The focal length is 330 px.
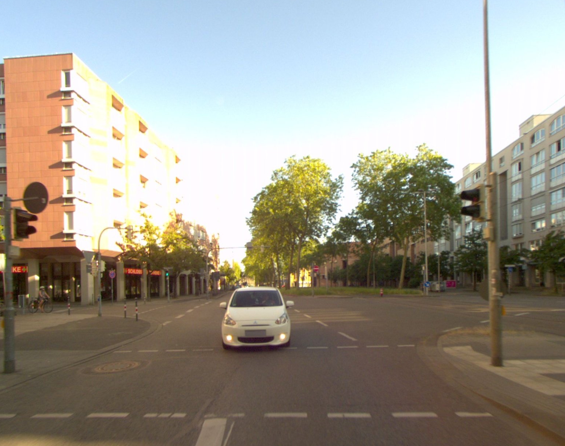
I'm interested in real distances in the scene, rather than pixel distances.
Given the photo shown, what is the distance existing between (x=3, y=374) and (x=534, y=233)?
172 feet

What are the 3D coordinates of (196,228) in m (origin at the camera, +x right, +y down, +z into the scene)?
(-15.27, 1.30, 59.66)

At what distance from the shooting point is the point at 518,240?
150 feet

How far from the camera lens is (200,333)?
11.2 m

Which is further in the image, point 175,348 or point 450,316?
point 450,316

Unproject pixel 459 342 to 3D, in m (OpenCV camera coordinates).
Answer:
(4.36, 2.94, 7.83)

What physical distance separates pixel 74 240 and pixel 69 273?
49.6 feet

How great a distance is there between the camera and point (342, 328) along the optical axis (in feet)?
36.9

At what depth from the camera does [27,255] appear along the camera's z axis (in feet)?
95.2

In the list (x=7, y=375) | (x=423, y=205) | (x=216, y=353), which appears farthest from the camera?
(x=423, y=205)

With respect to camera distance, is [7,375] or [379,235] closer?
[7,375]

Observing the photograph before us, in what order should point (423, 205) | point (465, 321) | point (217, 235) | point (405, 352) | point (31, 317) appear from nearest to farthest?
point (405, 352), point (465, 321), point (31, 317), point (423, 205), point (217, 235)

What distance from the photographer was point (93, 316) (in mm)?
18489

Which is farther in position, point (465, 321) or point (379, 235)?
point (379, 235)

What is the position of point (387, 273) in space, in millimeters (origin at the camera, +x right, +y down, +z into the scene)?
(25047, 12234, 78322)

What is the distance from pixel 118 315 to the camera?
18.8 m

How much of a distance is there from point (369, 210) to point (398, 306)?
92.4ft

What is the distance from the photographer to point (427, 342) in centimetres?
818

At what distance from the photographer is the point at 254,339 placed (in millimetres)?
7055

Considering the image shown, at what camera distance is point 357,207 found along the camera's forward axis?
2230 inches

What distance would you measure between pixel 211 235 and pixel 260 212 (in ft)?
84.6

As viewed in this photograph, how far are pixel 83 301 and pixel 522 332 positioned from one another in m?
38.1

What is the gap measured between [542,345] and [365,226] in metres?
47.4
